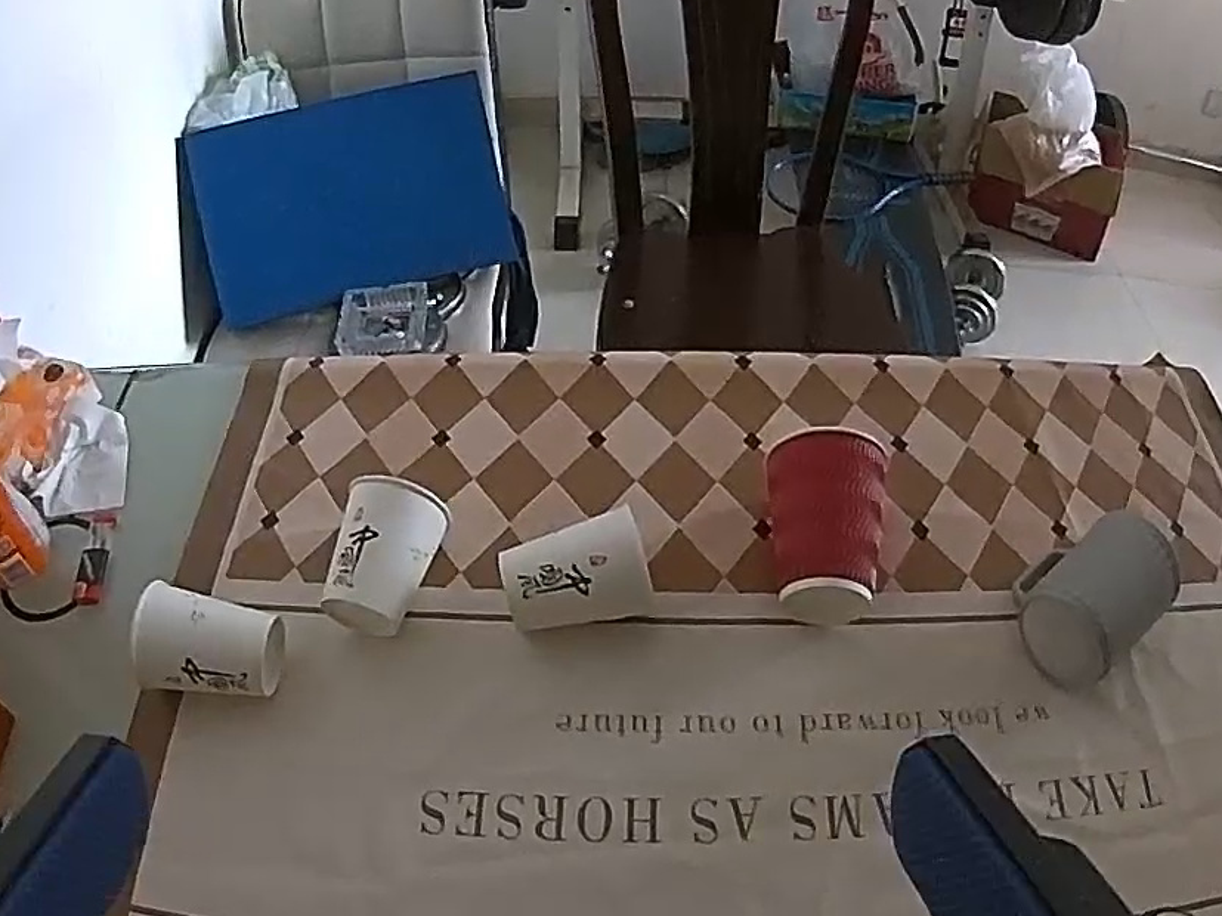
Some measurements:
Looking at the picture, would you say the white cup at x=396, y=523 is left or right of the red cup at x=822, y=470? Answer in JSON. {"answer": "left"}
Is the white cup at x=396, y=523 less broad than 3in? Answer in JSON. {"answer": true}
